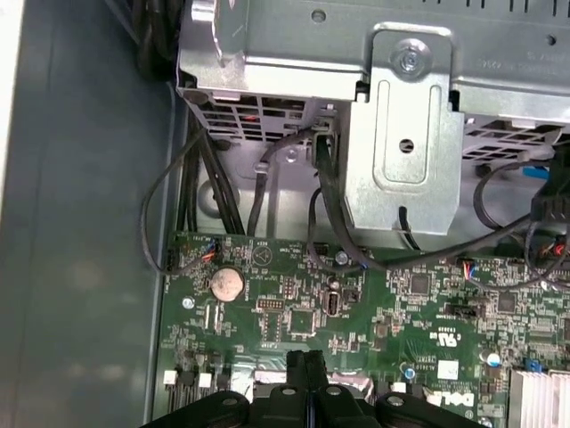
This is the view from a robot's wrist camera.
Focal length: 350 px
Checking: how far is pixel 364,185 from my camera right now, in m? 0.145 m
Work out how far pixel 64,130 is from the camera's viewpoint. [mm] 100 mm
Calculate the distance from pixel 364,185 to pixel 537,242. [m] 0.160 m
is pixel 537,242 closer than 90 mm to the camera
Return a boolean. false
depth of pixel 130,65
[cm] 15.1 cm
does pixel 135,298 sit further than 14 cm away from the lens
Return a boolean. true
